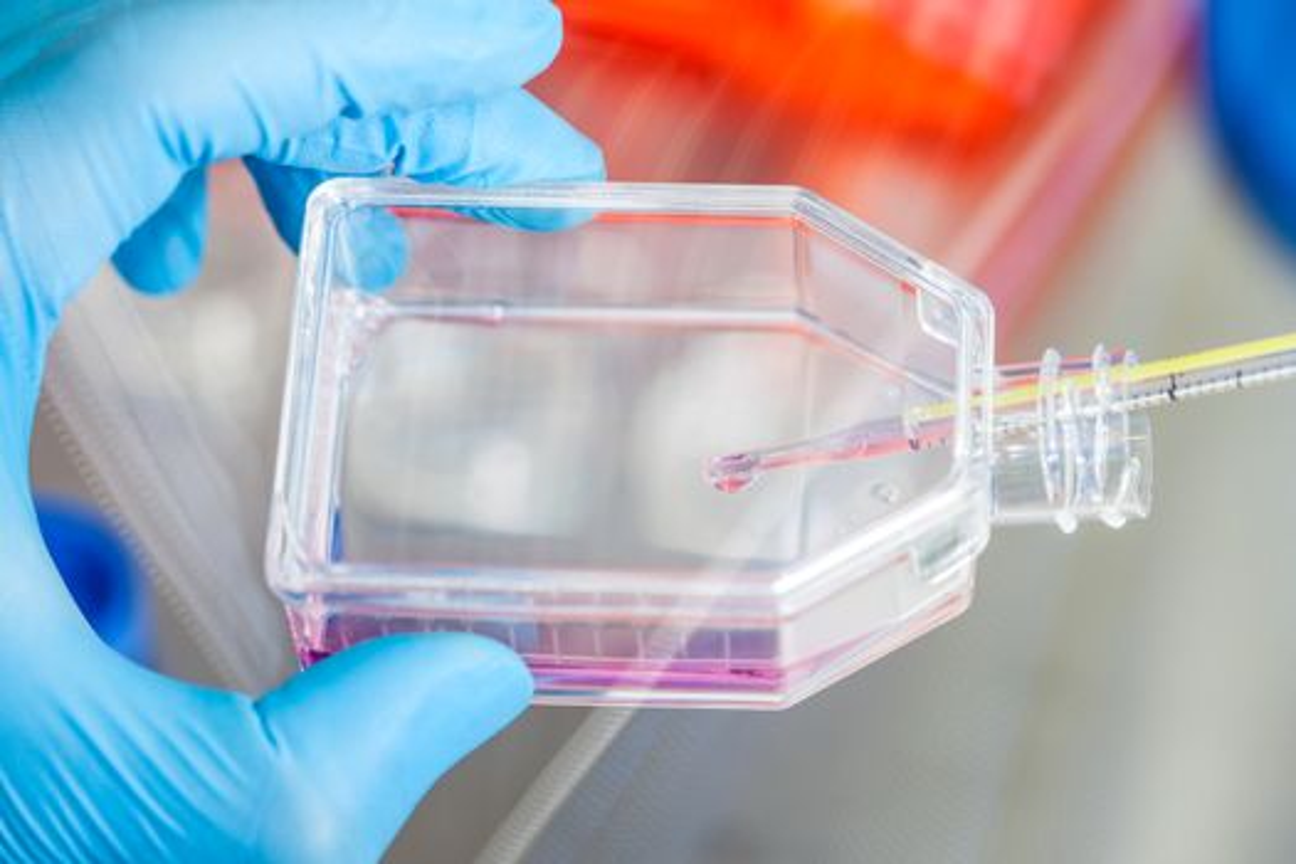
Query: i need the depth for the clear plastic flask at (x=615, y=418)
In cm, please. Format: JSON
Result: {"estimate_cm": 26.0}
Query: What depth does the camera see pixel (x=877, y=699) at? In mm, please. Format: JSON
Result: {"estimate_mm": 270}
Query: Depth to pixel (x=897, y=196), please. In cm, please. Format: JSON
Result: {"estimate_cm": 30.1}
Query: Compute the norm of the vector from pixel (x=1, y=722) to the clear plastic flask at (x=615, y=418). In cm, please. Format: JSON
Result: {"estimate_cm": 7.4}
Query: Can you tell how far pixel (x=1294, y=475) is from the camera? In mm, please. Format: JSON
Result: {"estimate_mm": 278}
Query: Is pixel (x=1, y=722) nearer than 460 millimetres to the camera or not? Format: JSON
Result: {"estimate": true}
